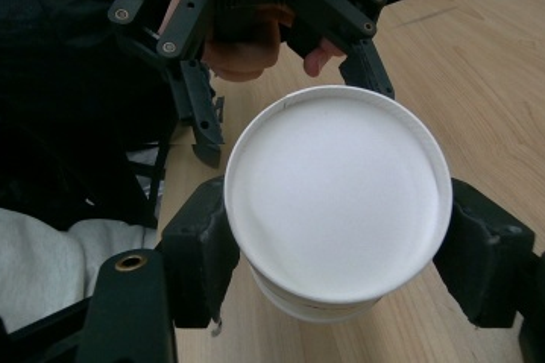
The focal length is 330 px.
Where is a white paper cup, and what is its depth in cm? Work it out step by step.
Location: (339, 192)
Opposite edges: (288, 95), (387, 292)
Size in pixels = sqrt((387 - 288)^2 + (292 - 95)^2) = 220 px
True size: about 5.4 cm
Distance = focal length * true size / size in pixels = 330 * 5.4 / 220 = 8.1 cm
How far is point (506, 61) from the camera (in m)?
0.33
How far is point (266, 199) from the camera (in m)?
0.08
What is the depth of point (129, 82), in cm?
29.2
